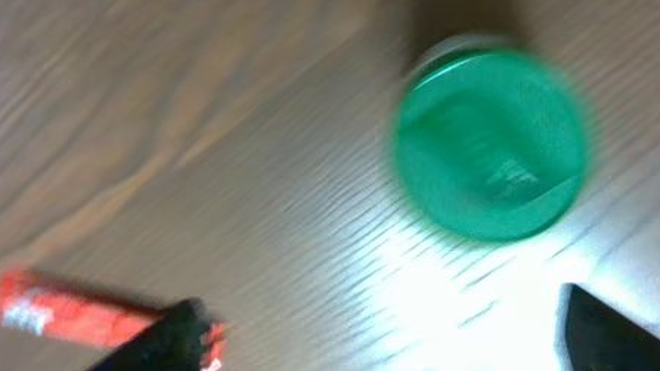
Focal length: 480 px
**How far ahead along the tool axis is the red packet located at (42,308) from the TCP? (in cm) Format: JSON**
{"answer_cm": 17.1}

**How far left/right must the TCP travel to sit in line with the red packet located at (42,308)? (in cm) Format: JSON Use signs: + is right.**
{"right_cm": -21.9}

